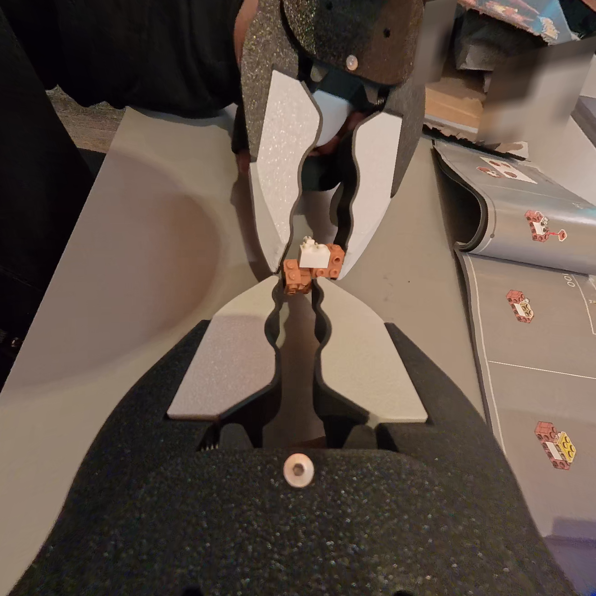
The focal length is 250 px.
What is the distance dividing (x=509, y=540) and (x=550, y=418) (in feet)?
0.593

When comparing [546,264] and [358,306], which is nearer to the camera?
[358,306]

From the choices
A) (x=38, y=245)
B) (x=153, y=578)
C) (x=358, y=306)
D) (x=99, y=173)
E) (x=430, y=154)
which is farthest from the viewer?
(x=430, y=154)

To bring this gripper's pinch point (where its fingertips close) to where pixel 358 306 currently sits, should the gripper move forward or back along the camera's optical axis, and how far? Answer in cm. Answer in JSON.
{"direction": "back", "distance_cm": 4.1}

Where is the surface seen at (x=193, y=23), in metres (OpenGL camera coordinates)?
(-0.075, 0.197, -0.180)

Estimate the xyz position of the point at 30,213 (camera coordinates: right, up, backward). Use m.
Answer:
(-0.167, 0.053, -0.156)

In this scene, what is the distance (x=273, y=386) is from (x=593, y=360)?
260mm

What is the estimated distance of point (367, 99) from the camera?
0.127 metres

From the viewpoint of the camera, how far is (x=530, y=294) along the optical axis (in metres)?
0.203

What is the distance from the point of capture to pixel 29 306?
0.154 meters

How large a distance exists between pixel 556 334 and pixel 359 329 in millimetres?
204

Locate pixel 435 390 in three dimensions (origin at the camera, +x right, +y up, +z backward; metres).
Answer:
(0.039, -0.026, -0.070)

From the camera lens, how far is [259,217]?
0.129 metres

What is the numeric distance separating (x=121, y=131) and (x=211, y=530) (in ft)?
0.954

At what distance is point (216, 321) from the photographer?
0.093 meters

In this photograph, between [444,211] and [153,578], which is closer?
[153,578]

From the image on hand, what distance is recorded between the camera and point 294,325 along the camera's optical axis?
0.169m

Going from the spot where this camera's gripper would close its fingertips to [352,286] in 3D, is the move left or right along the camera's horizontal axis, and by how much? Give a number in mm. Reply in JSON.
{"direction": "right", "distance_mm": 41}

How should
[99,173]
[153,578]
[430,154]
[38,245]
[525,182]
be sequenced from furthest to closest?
[430,154] > [525,182] > [99,173] > [38,245] > [153,578]

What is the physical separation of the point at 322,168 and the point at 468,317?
0.513ft

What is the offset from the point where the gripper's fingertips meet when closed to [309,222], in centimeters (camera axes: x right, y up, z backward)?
(1.0, 5.3, -6.4)

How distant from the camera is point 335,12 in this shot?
112mm

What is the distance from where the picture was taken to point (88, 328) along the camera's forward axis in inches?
5.85

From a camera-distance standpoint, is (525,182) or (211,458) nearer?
(211,458)

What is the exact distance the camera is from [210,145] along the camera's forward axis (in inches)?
9.00

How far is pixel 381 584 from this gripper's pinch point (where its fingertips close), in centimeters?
11.9

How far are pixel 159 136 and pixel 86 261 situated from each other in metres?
0.134
